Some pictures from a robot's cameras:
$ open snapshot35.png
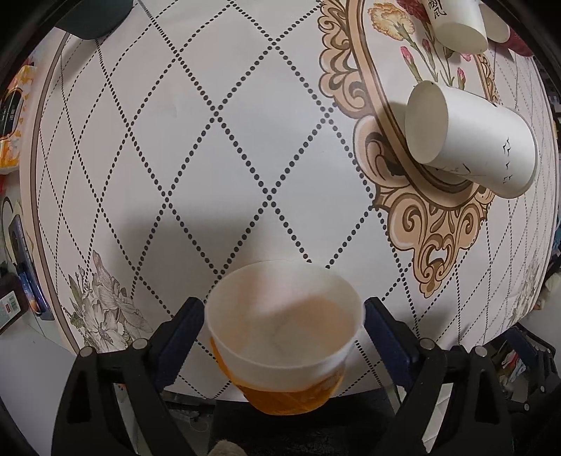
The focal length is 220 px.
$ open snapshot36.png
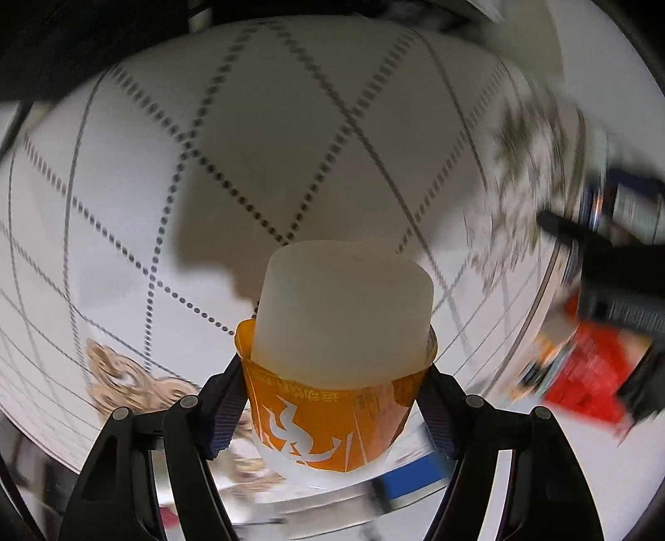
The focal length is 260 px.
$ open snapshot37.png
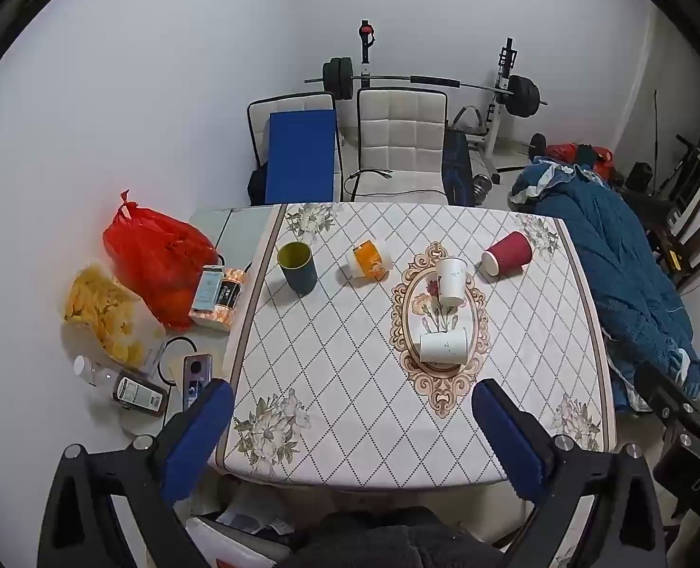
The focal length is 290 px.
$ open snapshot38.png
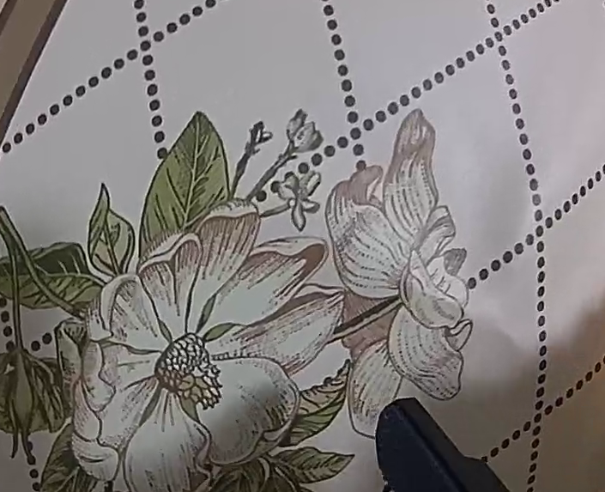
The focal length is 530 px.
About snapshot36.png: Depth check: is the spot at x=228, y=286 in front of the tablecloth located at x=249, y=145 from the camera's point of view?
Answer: no
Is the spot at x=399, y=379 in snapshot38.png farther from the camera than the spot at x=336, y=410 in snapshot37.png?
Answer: no
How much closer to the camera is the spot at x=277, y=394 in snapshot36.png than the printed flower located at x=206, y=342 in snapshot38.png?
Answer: 7.0 cm
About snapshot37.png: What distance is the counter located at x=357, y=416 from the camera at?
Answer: about 49.5 cm
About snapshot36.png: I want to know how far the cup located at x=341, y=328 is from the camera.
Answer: about 8.2 cm
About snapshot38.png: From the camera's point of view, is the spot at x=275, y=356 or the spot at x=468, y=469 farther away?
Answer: the spot at x=275, y=356
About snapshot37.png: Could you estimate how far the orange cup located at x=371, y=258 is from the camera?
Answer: about 60.4 cm
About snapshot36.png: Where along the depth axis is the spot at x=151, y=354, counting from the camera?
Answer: about 13.7 cm
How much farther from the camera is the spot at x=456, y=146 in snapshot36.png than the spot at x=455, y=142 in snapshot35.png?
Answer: 4.4 cm
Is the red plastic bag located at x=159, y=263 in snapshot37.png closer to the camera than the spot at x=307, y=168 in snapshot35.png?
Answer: no
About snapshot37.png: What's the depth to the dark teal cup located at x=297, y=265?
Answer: about 60.8 cm
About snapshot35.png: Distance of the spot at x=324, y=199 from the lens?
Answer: about 12.9 cm
